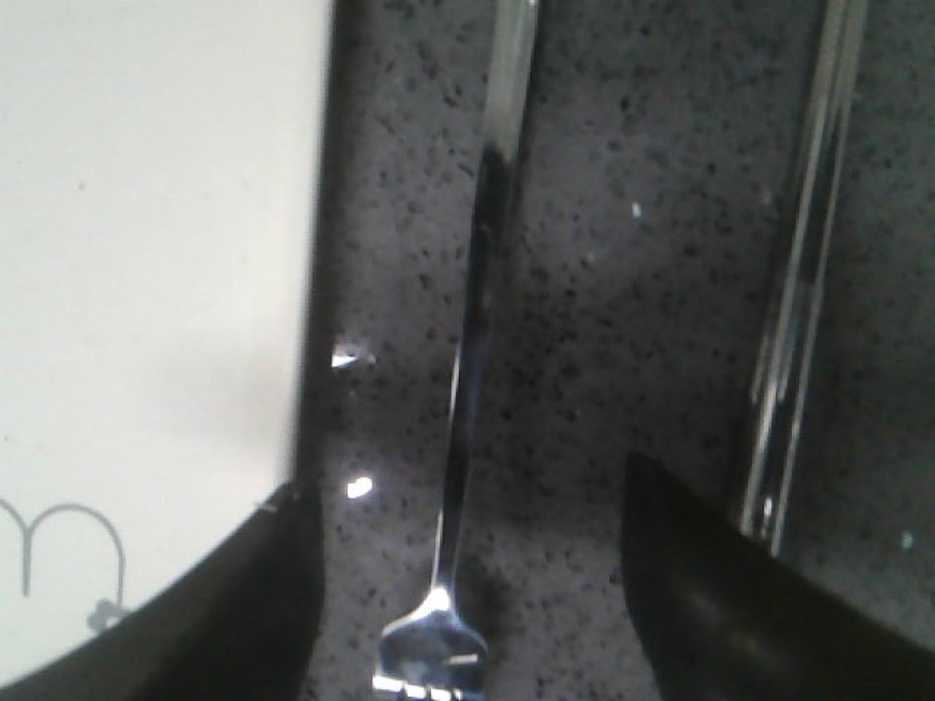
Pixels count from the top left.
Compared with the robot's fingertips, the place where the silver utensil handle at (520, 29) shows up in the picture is higher.
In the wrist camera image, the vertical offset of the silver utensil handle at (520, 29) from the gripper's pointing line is 3.0 inches up.
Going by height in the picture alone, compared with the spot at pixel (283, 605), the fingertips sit higher.
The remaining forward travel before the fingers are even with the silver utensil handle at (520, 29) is 2.3 inches.
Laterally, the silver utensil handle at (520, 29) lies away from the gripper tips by 0.3 inches right.
